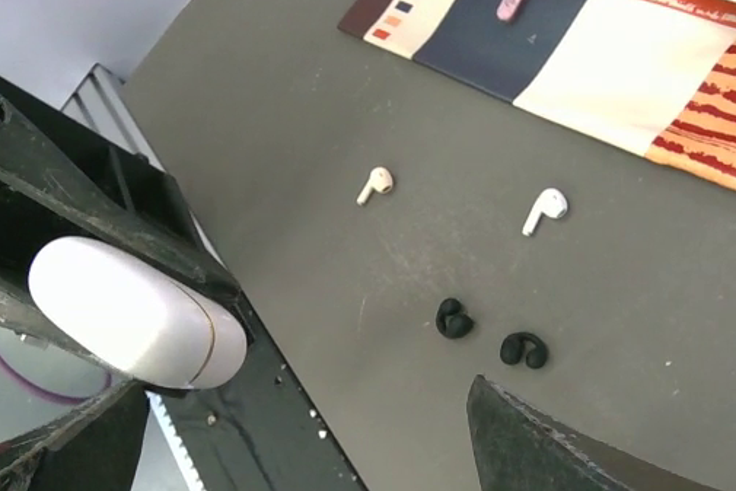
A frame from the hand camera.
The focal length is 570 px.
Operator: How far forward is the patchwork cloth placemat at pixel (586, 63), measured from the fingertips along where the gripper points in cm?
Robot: 27.3 centimeters
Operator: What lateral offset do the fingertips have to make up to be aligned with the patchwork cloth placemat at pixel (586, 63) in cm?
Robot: 17.3 centimeters to the right
